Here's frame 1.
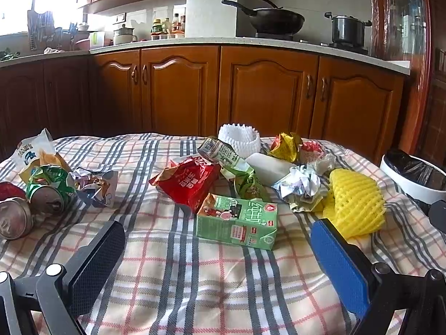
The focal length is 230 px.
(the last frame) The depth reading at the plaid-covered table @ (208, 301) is 163 millimetres.
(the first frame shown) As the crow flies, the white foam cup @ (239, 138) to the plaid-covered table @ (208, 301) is 314 millimetres.
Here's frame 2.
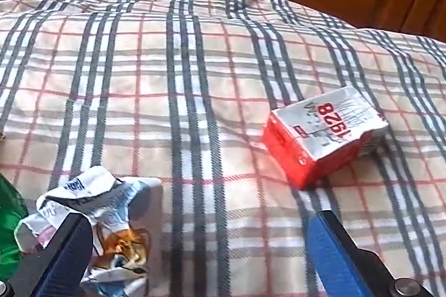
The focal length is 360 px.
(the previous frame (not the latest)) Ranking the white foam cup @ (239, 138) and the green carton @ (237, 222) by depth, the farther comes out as the white foam cup.
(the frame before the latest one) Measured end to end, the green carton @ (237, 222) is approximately 84 millimetres.
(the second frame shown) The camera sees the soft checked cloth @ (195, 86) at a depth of 286 millimetres.
